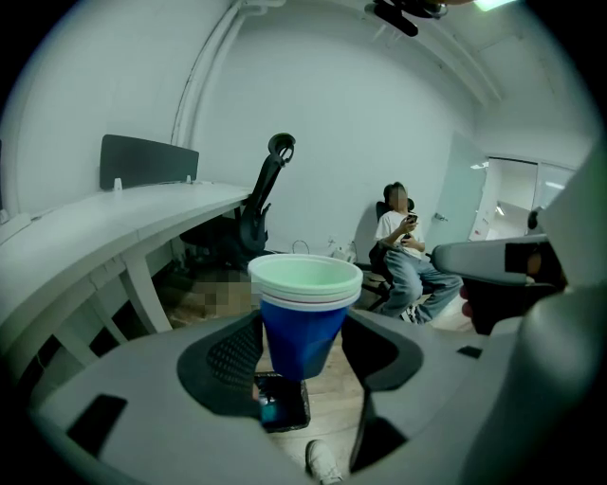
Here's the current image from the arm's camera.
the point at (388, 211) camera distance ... 4.2 feet.
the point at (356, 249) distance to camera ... 5.7 feet.
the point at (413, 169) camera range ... 4.5 feet.
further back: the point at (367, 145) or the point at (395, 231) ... The point at (367, 145).
